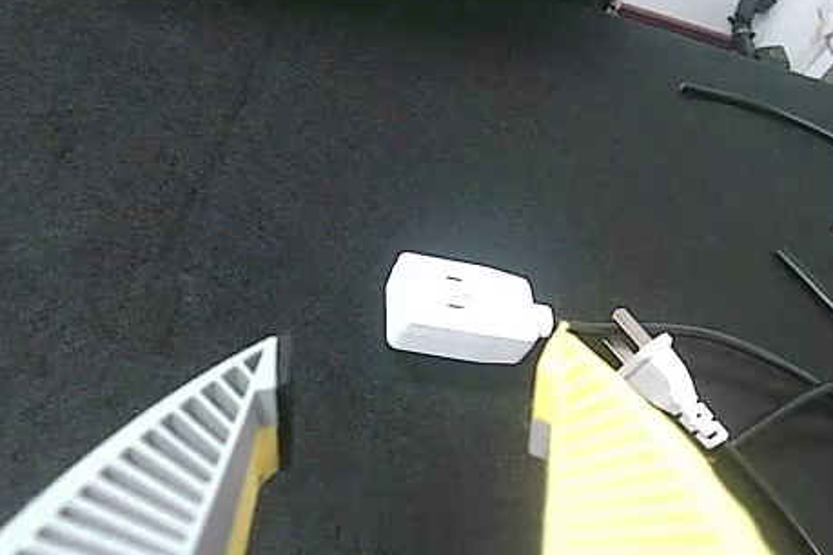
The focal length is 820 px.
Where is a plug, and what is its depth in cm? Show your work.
Location: (454, 311)
Opposite edges: (459, 360), (476, 266)
Apparent size = √((476 - 459)² + (360 - 266)²) = 96 px
Real size ≈ 3.3 cm
Distance from the camera = focal length × real size / apparent size = 820 × 3.3 / 96 = 28.2 cm
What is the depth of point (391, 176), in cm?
33.1
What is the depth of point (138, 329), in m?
0.26
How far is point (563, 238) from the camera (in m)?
0.33
